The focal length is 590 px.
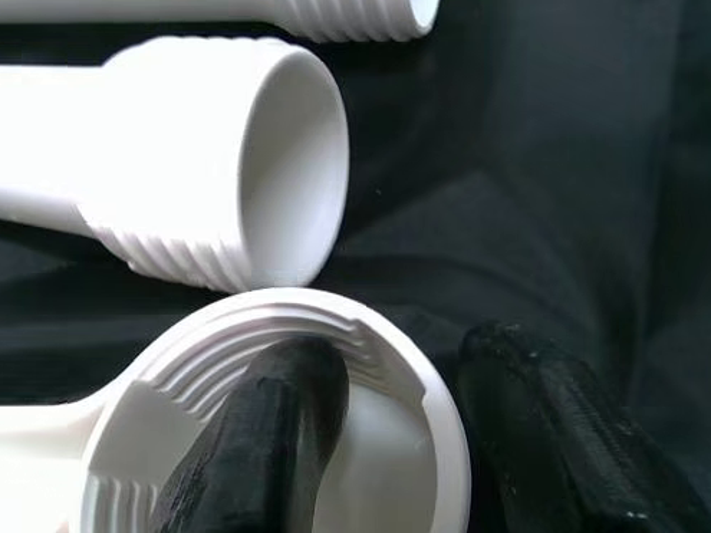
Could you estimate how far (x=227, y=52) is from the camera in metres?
0.104

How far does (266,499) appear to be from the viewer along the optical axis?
60 millimetres

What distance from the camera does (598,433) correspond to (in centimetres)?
6.4

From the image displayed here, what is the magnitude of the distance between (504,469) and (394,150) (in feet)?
0.253

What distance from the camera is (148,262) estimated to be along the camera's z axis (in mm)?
109

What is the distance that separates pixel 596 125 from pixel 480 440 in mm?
75

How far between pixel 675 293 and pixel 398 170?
0.201ft

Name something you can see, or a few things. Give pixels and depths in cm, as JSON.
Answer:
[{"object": "round threaded socket", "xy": [379, 500], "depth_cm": 10.5}]

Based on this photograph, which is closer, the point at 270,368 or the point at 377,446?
the point at 270,368

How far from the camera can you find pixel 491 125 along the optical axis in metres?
0.131

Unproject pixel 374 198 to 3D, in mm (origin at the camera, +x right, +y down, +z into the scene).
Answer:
(4, -15, 130)

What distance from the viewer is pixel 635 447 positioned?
6.2cm

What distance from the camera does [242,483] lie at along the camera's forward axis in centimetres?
6.1

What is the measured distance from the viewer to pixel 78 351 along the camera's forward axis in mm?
128

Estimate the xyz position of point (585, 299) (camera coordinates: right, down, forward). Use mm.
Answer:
(45, 6, 113)

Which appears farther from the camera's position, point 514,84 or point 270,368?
point 514,84

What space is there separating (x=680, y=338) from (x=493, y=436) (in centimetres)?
4.8
